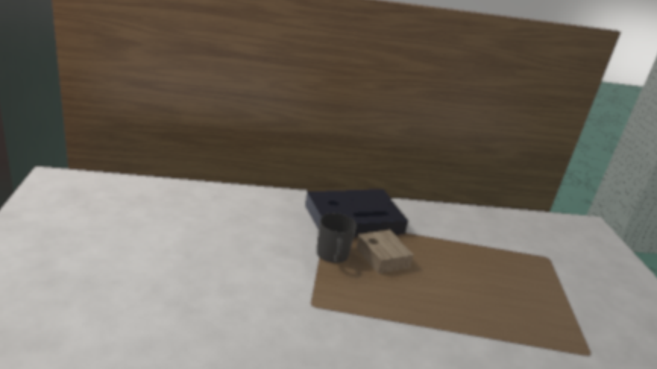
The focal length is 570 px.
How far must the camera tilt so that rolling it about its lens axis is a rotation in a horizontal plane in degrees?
63°
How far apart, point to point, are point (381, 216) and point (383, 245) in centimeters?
11.0 centimetres
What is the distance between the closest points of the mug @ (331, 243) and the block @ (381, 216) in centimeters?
1.4 centimetres
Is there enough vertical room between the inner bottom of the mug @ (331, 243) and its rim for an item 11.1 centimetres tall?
no
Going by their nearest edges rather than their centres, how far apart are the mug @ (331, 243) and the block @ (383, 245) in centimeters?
2.4 centimetres
